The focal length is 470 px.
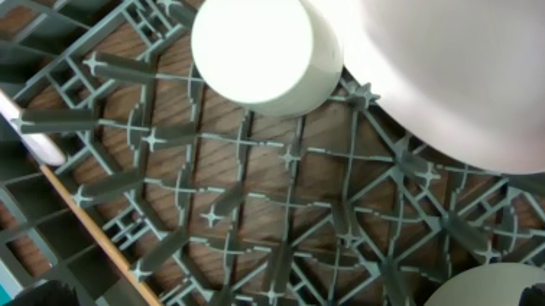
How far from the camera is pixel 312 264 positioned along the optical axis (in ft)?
1.12

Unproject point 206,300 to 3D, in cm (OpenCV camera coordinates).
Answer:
(-4.9, 10.9, 35.3)

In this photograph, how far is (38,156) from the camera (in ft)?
1.12

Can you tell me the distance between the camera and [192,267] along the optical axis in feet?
1.16

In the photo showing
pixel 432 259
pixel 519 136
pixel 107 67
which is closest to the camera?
pixel 519 136

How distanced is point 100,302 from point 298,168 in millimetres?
158

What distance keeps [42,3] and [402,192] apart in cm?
25.8

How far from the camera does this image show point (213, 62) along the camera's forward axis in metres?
0.21

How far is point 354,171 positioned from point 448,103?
0.333ft

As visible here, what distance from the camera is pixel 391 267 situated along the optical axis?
32.5 cm

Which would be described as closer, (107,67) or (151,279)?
(107,67)

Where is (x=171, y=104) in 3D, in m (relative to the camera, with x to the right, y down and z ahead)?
(-0.074, -0.036, 0.350)

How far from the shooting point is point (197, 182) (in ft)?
1.15

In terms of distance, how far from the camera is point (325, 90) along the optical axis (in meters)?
0.26

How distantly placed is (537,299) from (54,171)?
1.117 feet

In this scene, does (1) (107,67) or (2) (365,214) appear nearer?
(1) (107,67)

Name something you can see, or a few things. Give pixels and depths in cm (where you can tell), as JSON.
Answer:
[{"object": "cup", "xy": [258, 44], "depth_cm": 20.9}, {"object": "chopstick", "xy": [122, 266]}, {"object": "grey rack", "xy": [315, 211], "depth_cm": 34.2}, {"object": "plate", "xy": [460, 9]}]

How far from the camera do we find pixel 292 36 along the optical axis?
206 millimetres
